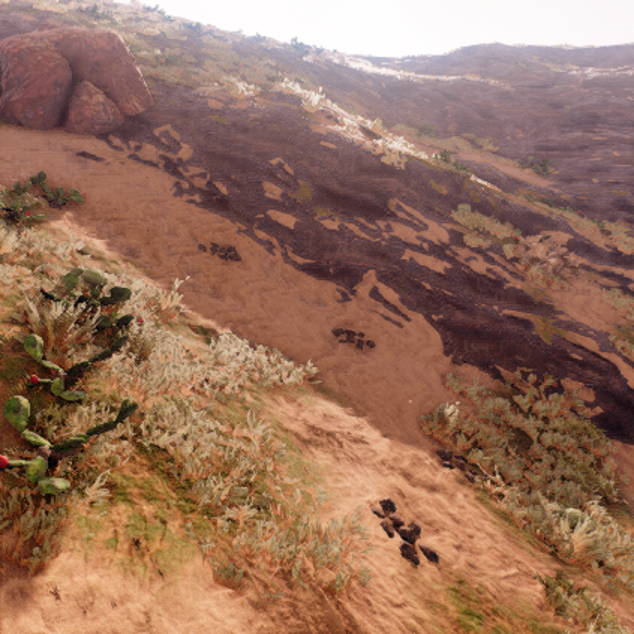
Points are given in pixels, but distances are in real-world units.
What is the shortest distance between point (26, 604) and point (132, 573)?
51 centimetres

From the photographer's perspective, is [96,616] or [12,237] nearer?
[96,616]

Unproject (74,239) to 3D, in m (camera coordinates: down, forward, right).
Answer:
(-1.10, 6.30, -3.42)

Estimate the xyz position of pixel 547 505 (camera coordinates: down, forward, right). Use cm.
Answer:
(180, 533, 222)

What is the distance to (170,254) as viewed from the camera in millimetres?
7316

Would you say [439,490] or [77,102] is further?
[77,102]

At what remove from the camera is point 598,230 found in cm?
1325

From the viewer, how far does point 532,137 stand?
21064mm

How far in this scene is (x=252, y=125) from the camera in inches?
484

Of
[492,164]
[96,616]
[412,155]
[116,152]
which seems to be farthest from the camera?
[492,164]

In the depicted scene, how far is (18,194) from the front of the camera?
6179 millimetres

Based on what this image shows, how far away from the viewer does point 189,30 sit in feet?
65.9

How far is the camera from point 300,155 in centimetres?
1173

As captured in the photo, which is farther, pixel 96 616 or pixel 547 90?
pixel 547 90

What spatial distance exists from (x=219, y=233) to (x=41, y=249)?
150 inches

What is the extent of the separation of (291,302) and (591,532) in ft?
14.8

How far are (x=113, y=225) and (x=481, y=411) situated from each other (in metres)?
5.98

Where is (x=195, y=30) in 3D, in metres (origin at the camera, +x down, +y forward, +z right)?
(-13.16, 19.98, -5.55)

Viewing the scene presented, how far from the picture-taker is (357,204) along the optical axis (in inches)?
430

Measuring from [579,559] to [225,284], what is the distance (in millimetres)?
5074

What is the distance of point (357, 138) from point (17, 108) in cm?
847

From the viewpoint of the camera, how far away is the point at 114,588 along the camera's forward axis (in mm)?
2412

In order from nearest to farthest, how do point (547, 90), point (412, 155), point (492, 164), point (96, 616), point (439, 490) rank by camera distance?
point (96, 616) < point (439, 490) < point (412, 155) < point (492, 164) < point (547, 90)
